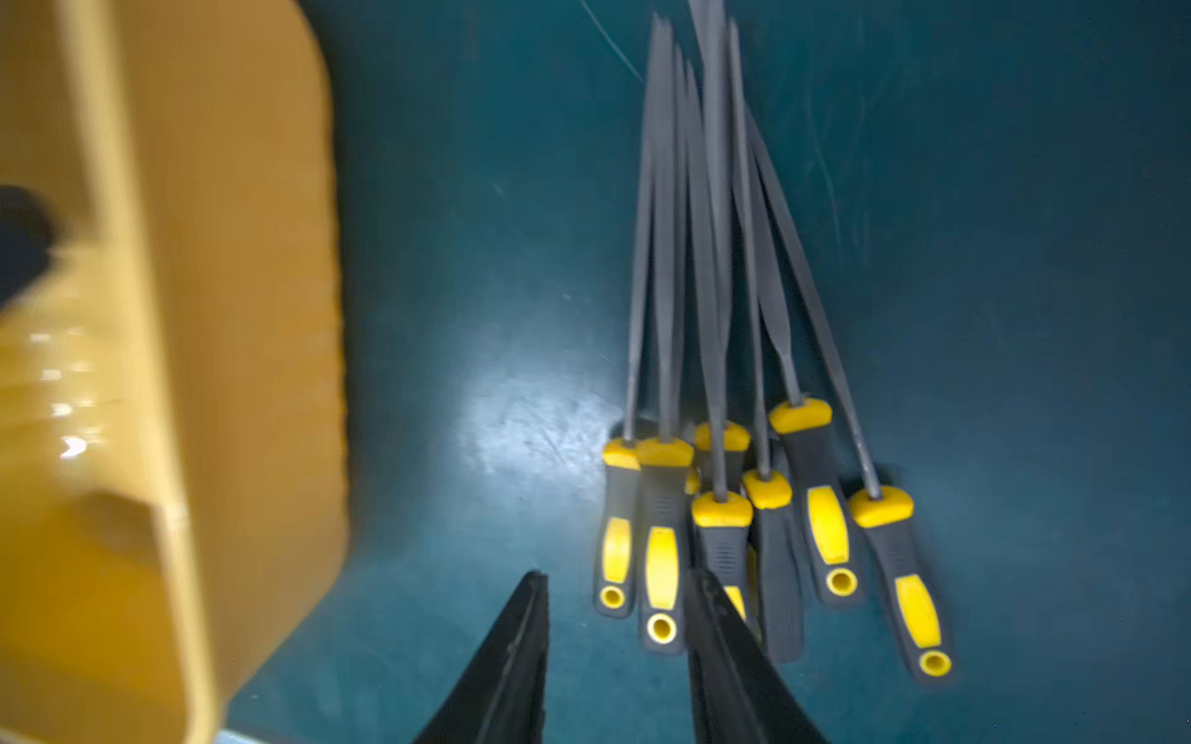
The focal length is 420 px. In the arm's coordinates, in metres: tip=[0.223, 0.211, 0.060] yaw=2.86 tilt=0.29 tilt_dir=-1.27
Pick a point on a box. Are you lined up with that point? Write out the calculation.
Box: pixel (212, 321)
Where the gripper would land: (618, 513)
Error right in the image ≈ -0.093 m
Error up in the image ≈ 0.059 m
Image right, in the arm's axes = (cos(yaw), sin(yaw)) = (cos(2.86), sin(2.86)) = (-0.961, 0.278)
Image up, in the arm's axes = (-sin(yaw), cos(yaw)) = (-0.278, -0.961)
Move = error right * image right + error up * image up = -0.093 * (-0.961, 0.278) + 0.059 * (-0.278, -0.961) = (0.073, -0.083) m
Target = tip + move = (0.223, 0.211) + (0.073, -0.083) = (0.296, 0.128) m
Distance to move = sqrt(0.073^2 + (-0.083)^2) = 0.111 m
Lined up (within 0.02 m)? 0.111 >= 0.02, so no
